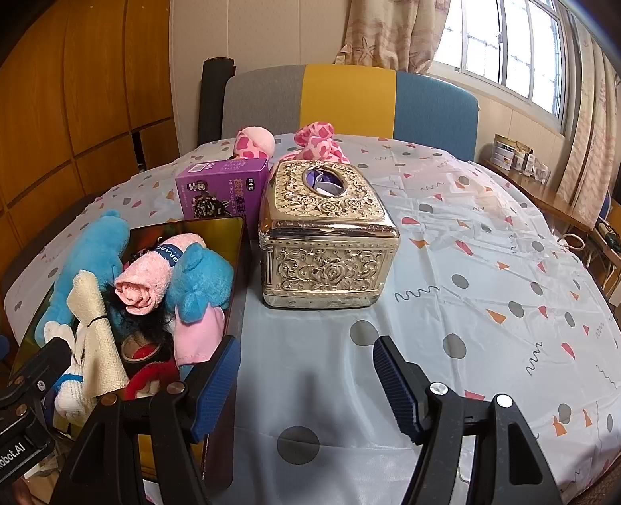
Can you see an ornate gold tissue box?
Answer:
yep
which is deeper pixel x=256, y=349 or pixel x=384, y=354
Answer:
I'd go with pixel x=256, y=349.
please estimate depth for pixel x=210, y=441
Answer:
Estimated at 3.8 inches.
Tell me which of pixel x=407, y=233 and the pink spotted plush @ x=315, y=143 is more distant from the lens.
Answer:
Pixel x=407, y=233, it's more distant.
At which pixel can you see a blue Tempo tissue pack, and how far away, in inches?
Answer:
This photo doesn't show any blue Tempo tissue pack.
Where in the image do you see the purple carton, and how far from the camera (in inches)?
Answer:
x=222, y=190, 11.3 inches
